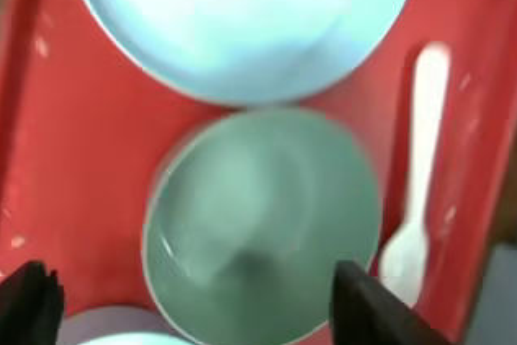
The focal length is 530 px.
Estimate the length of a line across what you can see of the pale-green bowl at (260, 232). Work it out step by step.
Actual span ≈ 12.3 cm
Edges: (182, 334), (337, 121)
Apparent span = √((337 - 182)² + (334 - 121)²) = 263 px
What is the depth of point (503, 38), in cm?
32.5
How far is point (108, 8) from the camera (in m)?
0.24
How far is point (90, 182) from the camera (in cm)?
26.3
